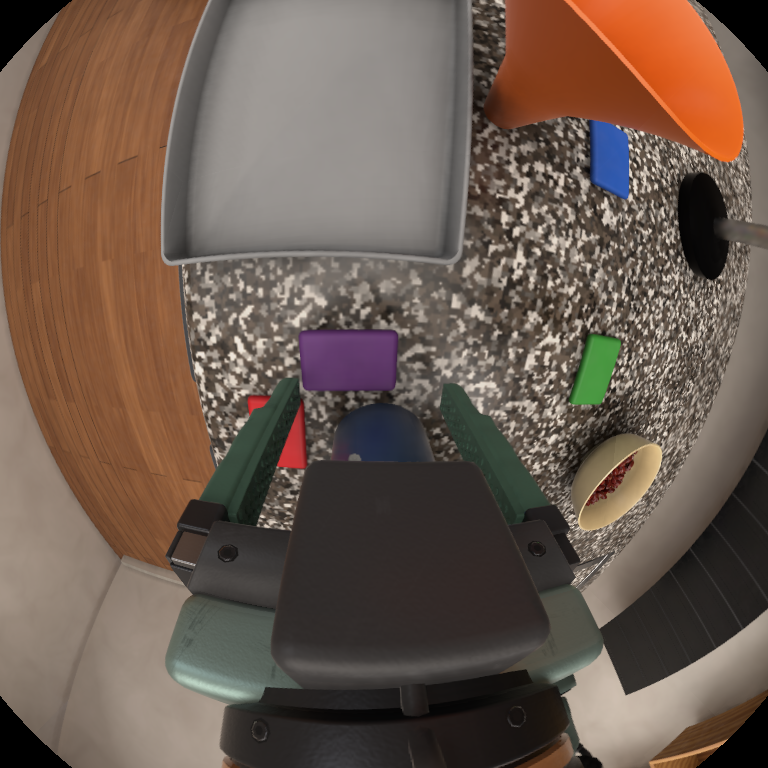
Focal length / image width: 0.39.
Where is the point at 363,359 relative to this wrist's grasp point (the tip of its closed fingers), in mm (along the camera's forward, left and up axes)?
(9, 5, 20)

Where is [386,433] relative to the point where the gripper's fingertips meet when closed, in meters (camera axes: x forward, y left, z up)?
(0.000, -0.009, -0.023)

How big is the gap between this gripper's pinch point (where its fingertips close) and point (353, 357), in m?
0.025

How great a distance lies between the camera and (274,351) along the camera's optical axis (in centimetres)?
17.9

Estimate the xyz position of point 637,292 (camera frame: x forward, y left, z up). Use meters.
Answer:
(0.175, -0.209, 0.076)

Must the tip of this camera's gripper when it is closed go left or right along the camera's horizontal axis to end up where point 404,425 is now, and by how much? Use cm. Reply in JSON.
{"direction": "right", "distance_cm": 2.0}

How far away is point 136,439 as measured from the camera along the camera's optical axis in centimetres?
128.1

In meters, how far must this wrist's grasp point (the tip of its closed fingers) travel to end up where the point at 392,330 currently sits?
0.040

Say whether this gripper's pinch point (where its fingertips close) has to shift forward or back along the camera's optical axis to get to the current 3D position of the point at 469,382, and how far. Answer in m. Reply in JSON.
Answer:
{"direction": "forward", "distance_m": 0.030}

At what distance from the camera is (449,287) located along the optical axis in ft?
0.558

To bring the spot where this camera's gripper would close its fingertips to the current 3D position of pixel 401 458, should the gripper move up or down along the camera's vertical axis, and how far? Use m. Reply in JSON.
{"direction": "down", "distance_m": 0.033}

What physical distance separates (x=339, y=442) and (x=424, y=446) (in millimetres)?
52

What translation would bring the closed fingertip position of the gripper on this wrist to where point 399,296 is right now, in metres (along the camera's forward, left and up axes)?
(0.002, -0.016, 0.057)

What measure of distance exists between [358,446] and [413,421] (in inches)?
1.84

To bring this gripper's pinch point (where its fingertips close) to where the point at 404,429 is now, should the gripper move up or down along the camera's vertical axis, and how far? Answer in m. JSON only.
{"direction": "down", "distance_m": 0.022}

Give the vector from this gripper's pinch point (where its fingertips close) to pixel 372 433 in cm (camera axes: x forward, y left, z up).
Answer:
(0.1, -0.1, -2.3)

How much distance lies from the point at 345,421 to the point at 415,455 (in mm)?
60

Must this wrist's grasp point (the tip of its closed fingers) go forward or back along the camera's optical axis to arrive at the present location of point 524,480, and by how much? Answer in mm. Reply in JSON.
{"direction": "back", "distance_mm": 77}

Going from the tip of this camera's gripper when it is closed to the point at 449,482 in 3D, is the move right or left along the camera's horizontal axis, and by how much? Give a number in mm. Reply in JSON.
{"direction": "right", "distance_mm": 18}

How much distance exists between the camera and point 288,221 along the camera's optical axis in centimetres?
14.4
